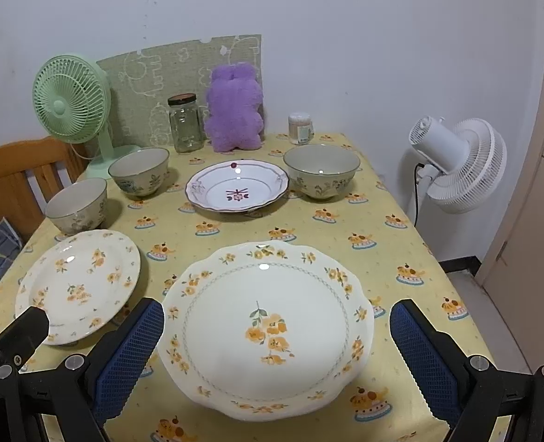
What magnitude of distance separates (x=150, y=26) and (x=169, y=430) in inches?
31.82

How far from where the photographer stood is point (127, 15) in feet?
1.74

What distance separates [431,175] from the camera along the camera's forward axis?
69.2 cm

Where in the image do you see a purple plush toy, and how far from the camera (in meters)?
(234, 114), 0.628 meters

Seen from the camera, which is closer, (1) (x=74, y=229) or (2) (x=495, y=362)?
(1) (x=74, y=229)

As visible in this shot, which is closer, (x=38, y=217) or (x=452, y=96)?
(x=452, y=96)

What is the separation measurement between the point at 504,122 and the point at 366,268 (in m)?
0.96

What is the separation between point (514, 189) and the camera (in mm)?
901

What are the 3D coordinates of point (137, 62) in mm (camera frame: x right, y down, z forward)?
(-356, -418, 615)

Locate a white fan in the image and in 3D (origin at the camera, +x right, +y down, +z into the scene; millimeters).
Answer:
(460,163), at (492, -151, 623)

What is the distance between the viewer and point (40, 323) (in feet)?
0.35

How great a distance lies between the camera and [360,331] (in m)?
0.25

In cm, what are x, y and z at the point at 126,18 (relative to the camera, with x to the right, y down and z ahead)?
(-37.9, -52.5, 53.5)

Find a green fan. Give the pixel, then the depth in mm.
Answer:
(74,107), 457 mm

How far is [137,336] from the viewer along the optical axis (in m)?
0.09

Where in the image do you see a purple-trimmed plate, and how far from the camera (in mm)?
(238, 186), 525 mm

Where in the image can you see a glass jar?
(185, 123)

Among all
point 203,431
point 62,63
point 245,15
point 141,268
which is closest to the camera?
point 203,431

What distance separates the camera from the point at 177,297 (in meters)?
0.29

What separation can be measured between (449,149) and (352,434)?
67.9 centimetres

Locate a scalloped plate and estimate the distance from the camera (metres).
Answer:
(267, 328), 0.285 metres

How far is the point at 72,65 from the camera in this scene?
0.41m

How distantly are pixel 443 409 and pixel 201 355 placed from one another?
9.53 inches
